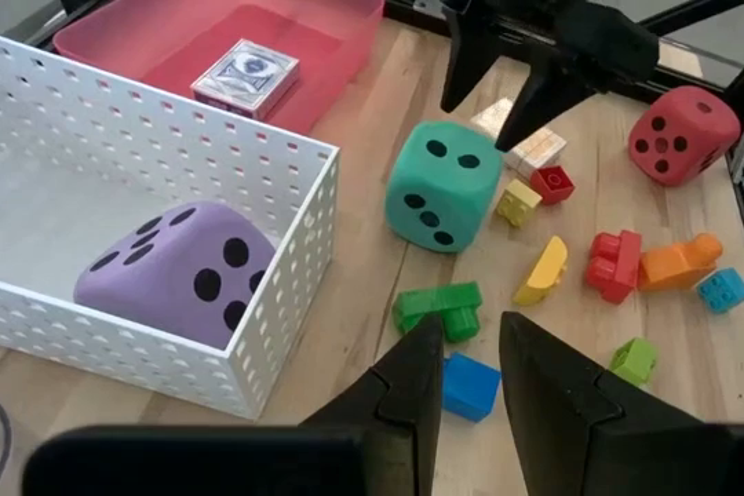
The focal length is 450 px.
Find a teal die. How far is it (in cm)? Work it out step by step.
Pixel: (449, 163)
Endpoints: (418, 245), (465, 127)
Apparent span = √((465 - 418)² + (245 - 127)²) = 127 px
Physical span ≈ 10.7 cm
Distance = focal length × physical span / apparent span = 450 × 10.7 / 127 = 37.9 cm
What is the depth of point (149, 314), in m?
0.217
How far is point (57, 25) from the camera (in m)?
0.436
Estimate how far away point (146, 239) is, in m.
0.245
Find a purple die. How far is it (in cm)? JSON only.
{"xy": [174, 280], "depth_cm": 22.2}
